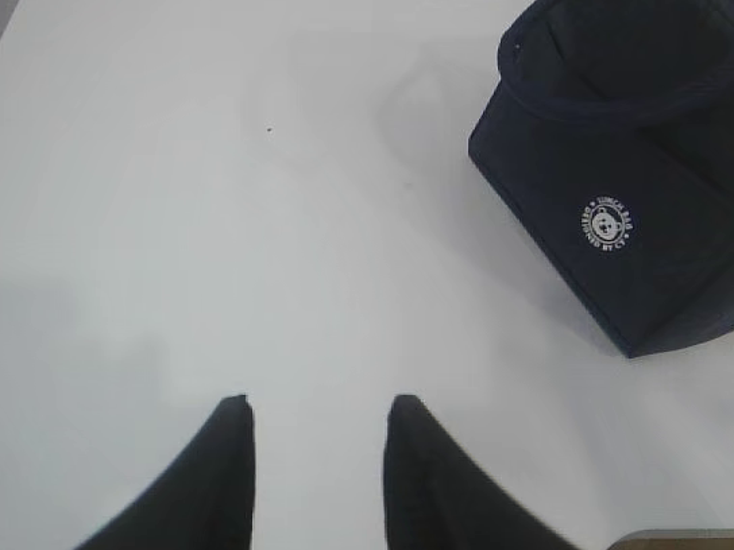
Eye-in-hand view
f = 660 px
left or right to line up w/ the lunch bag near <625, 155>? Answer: right
